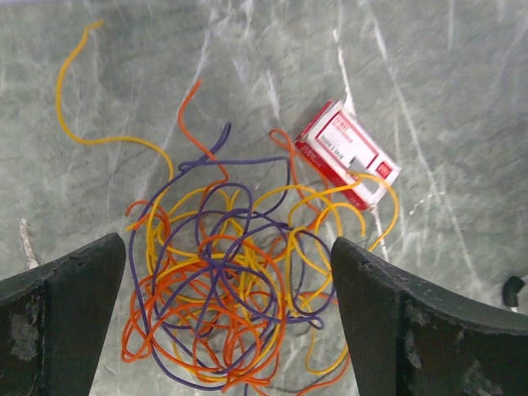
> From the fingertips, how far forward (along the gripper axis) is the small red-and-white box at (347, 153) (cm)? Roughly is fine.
9
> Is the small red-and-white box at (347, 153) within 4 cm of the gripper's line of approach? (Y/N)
N.
